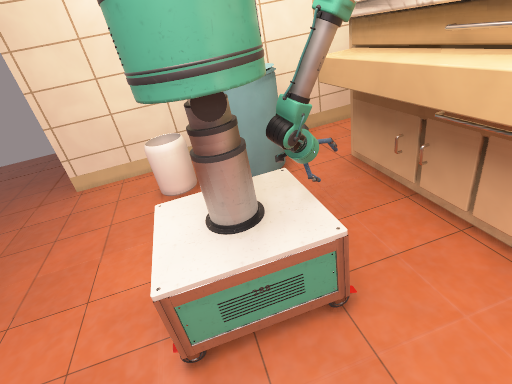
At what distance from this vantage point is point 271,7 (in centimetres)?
205.1

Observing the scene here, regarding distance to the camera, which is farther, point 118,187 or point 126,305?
point 118,187

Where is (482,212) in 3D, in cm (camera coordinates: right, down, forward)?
(84.3, 7.6, 108.6)

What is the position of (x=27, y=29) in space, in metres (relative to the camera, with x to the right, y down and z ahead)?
(-1.364, -0.970, 1.743)

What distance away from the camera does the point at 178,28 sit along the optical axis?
0.548m

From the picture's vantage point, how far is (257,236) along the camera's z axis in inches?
33.20

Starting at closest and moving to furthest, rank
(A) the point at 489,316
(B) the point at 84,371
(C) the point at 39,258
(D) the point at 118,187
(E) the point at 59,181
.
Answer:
(A) the point at 489,316, (B) the point at 84,371, (C) the point at 39,258, (D) the point at 118,187, (E) the point at 59,181

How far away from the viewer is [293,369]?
816 mm

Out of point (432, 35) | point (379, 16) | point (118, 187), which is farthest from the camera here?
point (118, 187)

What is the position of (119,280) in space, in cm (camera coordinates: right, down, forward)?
(-59.2, 38.4, 126.7)

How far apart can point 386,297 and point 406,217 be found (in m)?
0.468

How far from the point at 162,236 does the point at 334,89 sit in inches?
80.75

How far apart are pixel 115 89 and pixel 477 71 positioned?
202.0 centimetres

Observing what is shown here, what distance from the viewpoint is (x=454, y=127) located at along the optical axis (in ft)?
3.597

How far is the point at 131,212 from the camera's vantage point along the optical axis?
5.861ft

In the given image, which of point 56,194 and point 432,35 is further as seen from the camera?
point 56,194

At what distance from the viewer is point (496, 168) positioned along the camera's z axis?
3.237ft

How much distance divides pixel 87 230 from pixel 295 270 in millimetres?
1397

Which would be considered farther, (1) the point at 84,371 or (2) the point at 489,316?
(1) the point at 84,371

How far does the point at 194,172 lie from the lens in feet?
6.389

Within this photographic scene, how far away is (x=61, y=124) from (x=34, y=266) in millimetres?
1018

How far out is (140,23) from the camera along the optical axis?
0.550 m

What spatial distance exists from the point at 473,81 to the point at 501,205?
496 millimetres
